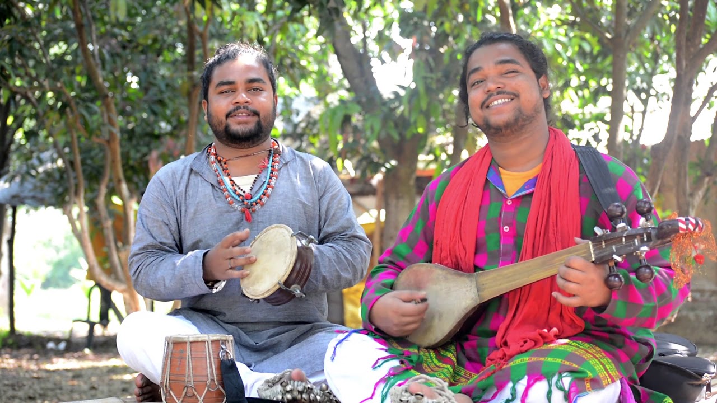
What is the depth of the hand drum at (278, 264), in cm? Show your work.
Edges: (287, 226), (269, 303)
Real span ≈ 31.2 cm
Span in pixels = √((287 − 269)² + (303 − 226)²) = 79 px
Focal length ≈ 790 px
Depth = focal length × real span ÷ span in pixels = 790 × 31.2 ÷ 79 = 312.0 cm
